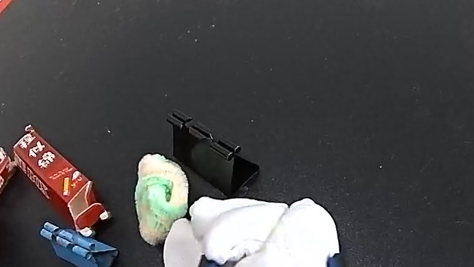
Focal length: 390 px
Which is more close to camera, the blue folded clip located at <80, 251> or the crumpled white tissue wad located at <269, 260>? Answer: The crumpled white tissue wad, it seems.
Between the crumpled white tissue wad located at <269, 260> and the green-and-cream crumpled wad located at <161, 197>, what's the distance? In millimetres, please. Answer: 63 mm
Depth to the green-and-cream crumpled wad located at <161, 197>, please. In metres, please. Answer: The camera is 0.151 m from the green-and-cream crumpled wad located at <161, 197>.
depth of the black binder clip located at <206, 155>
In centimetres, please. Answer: Depth: 15.7 cm.
